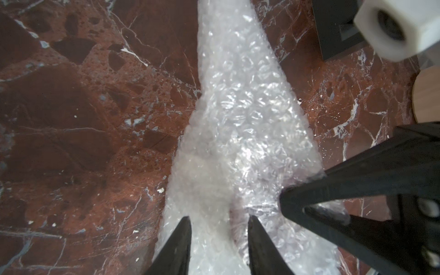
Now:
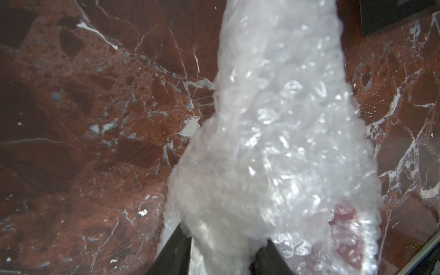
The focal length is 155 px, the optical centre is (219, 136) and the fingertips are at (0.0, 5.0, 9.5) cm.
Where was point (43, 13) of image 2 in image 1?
[99, 42]
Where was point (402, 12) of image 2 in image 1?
[346, 44]
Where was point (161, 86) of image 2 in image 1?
[177, 93]
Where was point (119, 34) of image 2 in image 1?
[149, 56]
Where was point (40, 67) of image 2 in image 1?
[94, 77]
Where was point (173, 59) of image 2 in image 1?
[186, 74]
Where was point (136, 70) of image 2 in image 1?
[159, 81]
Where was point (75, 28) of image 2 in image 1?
[120, 52]
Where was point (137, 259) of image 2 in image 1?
[154, 231]
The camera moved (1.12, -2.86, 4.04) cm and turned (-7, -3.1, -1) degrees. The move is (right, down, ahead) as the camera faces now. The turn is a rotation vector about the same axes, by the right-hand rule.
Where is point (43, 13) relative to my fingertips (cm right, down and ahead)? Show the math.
In image 1: (99, 42)
Lens distortion: small
With the camera's turn undone = (99, 42) rotated by (7, 3.1, 1) degrees = (104, 16)
Parallax in x = 104 - 43 = 61 px
Pixels from centre = 104 - 219 = -115 px
Depth = (focal length × move right - pixels from centre × move ahead) / parallax = (155 × 1.12 - (-115) × 4.04) / 61 = (173.6 - (-464.6)) / 61 = 638.2 / 61 = 10.5 cm
Right of the camera ≈ -12.0 cm
Down from the camera ≈ -7.9 cm
From the fingertips = (right, down, depth) - fingertips = (-12.0, -7.9, 10.5) - (0.0, 5.0, 9.5) = (-12.0, -12.9, 1.0) cm
Between the fingers? no
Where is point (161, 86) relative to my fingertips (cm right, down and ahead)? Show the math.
In image 1: (177, 93)
Lens distortion: small
With the camera's turn undone = (177, 93) rotated by (7, 3.1, 1) degrees = (185, 72)
Parallax in x = 185 - 161 = 24 px
Pixels from centre = 185 - 219 = -34 px
Depth = (focal length × move right - pixels from centre × move ahead) / parallax = (155 × 1.12 - (-34) × 4.04) / 24 = (173.6 - (-137.36)) / 24 = 310.96 / 24 = 13.0 cm
Right of the camera ≈ -4.9 cm
Down from the camera ≈ -3.9 cm
From the fingertips = (right, down, depth) - fingertips = (-4.9, -3.9, 13.0) - (0.0, 5.0, 9.5) = (-4.9, -8.9, 3.5) cm
Between the fingers? no
